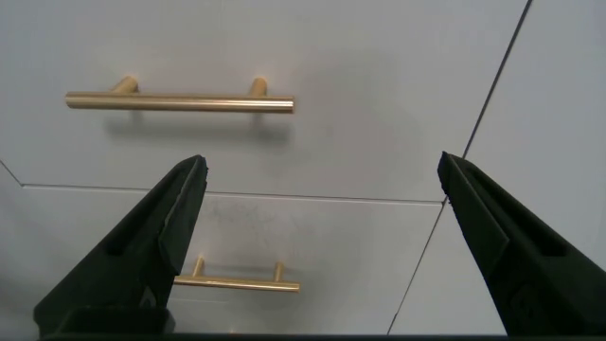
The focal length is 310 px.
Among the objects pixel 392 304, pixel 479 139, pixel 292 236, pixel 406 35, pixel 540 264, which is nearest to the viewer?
pixel 540 264

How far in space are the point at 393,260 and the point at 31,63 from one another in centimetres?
39.0

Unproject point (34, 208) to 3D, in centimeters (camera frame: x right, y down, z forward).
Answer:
(-28.8, 4.5, 33.1)

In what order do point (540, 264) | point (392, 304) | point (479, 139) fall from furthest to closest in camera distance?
1. point (392, 304)
2. point (479, 139)
3. point (540, 264)

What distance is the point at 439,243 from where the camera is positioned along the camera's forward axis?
35.1 centimetres

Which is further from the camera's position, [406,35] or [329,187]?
[329,187]

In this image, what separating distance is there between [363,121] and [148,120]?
17.1 cm

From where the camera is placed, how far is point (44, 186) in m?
0.311

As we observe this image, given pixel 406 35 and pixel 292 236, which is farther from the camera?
pixel 292 236

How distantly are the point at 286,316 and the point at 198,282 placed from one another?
0.663 ft

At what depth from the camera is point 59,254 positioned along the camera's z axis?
0.400 metres

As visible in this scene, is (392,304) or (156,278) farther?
(392,304)

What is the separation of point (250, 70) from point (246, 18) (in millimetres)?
35

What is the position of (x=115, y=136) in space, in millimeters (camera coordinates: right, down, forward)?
(-157, -26, 260)

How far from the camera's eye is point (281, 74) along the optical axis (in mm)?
217

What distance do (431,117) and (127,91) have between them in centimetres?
22.4

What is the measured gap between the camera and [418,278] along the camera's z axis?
40.3 centimetres

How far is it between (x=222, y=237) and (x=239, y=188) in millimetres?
89

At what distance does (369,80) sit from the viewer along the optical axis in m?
0.219

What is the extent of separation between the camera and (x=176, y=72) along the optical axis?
21.7cm

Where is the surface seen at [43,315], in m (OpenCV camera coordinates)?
(-0.051, 0.029, 0.060)

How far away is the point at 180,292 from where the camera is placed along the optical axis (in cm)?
45.4

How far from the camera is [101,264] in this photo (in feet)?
0.232
